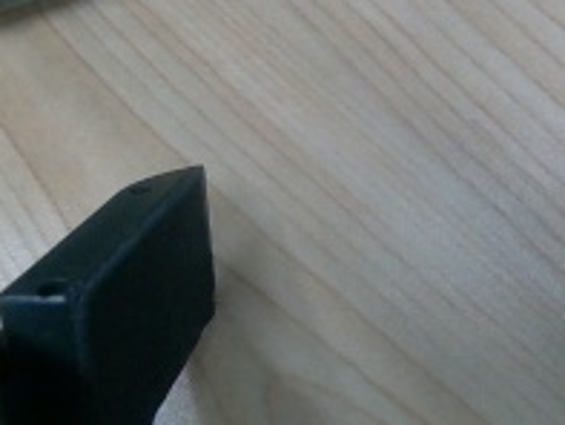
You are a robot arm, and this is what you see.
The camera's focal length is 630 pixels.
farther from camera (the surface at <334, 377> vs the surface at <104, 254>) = the surface at <334, 377>
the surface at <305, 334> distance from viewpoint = 10.1 centimeters
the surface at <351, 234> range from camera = 10.6 centimeters
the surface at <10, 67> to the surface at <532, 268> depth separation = 3.5 centimeters
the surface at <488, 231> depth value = 10.2 centimeters
